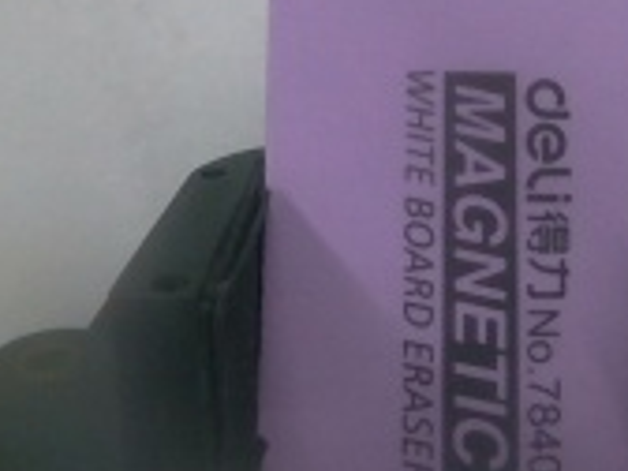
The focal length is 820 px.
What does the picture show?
A purple object printed with "deli" and "MAGNETIC" beside a dark gripper part, against a pale grey background.

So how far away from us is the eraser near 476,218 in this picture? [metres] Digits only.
0.081

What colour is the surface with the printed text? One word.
Purple

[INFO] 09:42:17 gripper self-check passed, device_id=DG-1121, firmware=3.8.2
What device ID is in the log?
DG-1121

